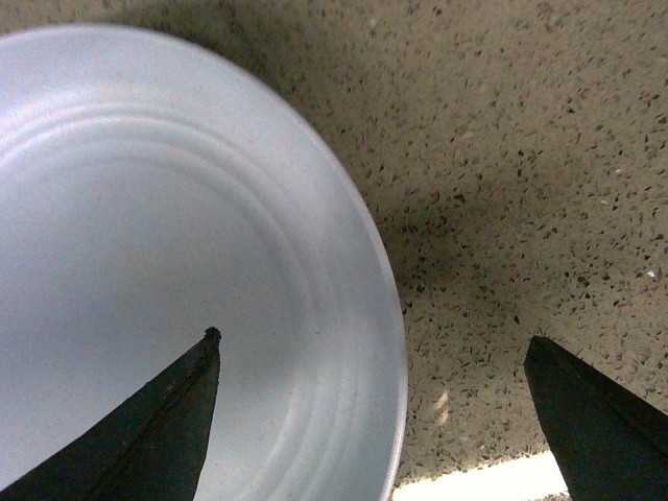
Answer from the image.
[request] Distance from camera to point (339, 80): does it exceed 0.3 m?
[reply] no
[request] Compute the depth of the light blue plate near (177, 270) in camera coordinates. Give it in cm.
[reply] 15.2
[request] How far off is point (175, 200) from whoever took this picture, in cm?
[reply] 15.3
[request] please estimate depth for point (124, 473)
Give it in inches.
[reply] 2.5
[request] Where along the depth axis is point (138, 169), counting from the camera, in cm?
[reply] 15.5
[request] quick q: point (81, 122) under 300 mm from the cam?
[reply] yes
